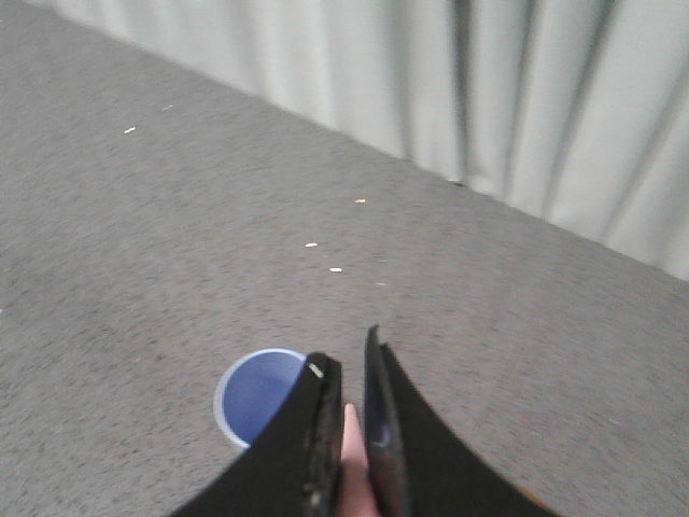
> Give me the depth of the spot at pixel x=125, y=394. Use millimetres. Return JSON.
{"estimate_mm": 496}
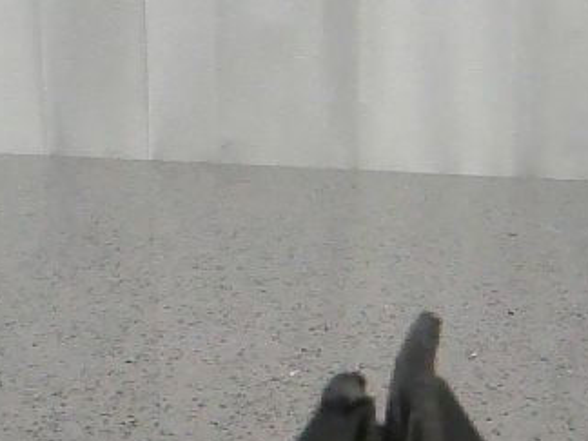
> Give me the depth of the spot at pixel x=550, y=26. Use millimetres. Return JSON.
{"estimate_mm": 742}
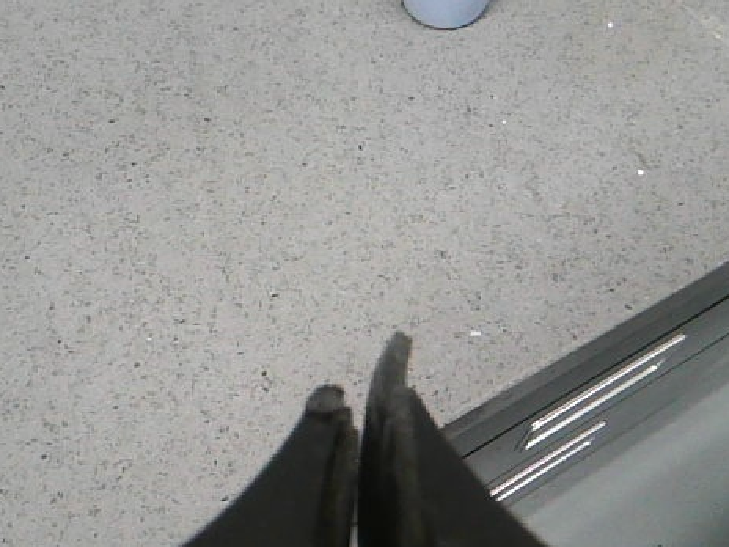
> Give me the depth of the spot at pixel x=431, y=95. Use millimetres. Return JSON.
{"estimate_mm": 451}
